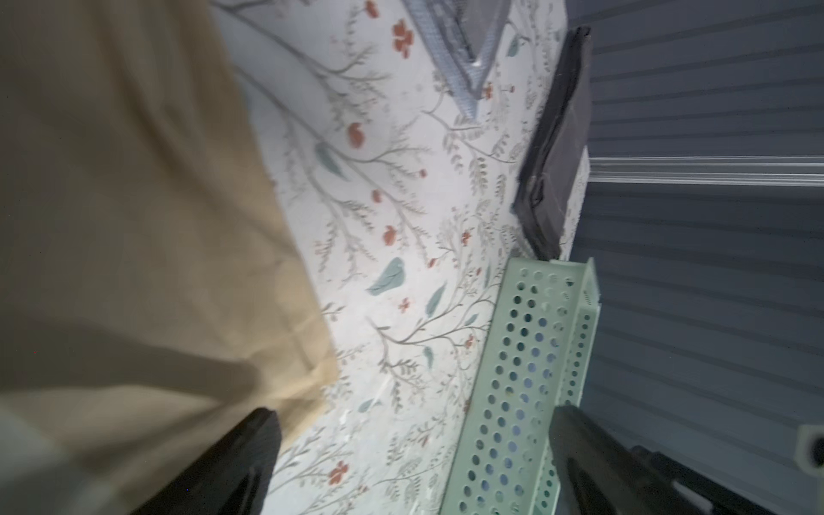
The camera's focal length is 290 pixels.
Input: Straight-line distance, gripper fingertips to the beige cloth at [134, 200] in mm? Roughly is fine. Leave out the unit.
Output: 105
